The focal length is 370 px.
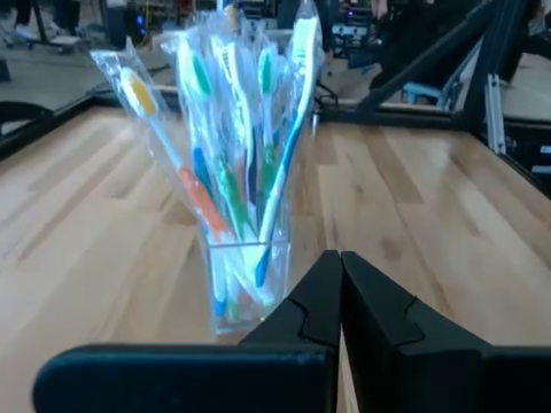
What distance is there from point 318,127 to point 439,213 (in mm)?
275

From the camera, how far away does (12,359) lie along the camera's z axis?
236 millimetres

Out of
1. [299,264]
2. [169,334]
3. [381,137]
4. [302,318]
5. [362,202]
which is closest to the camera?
[302,318]

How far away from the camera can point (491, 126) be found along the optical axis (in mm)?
624

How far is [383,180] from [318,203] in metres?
0.106

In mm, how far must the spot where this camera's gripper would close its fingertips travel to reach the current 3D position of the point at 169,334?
184

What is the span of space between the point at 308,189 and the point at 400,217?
0.354ft

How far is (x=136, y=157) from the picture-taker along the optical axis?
0.484 metres

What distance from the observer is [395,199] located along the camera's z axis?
1.379 feet

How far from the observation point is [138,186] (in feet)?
1.388

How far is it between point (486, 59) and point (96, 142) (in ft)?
2.149

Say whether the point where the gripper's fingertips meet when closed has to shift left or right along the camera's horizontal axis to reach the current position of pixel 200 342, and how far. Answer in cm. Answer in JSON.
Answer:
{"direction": "left", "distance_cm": 6.8}

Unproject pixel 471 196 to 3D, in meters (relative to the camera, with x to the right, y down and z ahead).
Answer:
(0.238, -0.012, 0.434)

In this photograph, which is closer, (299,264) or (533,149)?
(299,264)

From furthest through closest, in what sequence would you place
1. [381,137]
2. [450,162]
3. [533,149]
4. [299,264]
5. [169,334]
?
[533,149], [381,137], [450,162], [299,264], [169,334]

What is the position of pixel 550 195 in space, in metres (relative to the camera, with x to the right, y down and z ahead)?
(0.353, -0.014, 0.448)

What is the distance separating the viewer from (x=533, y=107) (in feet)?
2.301

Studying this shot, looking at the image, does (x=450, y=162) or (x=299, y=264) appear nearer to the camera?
(x=299, y=264)

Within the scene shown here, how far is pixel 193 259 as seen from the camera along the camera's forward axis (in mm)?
323

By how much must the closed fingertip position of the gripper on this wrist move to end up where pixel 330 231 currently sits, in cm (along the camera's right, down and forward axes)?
(3.5, 0.4, 25.5)

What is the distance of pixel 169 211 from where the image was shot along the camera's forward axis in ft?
1.258

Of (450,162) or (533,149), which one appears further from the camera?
(533,149)

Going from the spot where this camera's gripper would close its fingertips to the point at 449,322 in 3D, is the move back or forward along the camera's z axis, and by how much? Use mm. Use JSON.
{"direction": "back", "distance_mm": 45}

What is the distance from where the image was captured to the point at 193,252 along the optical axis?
0.330 meters

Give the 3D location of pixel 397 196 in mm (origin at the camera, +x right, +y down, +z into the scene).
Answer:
(143, -11, 425)

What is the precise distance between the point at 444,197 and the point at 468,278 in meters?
0.140

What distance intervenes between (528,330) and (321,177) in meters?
0.271
